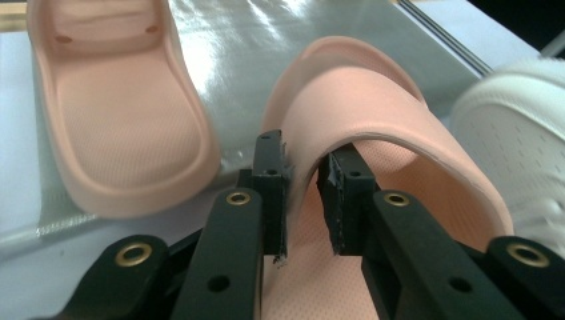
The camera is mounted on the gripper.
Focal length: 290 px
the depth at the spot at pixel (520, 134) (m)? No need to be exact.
0.16 metres
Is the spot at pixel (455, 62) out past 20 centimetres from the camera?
yes
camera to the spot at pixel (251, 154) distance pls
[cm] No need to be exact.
21 centimetres
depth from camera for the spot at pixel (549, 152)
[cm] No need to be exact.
15 centimetres
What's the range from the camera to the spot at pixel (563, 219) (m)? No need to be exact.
0.14 metres
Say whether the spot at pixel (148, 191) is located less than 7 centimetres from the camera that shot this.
no
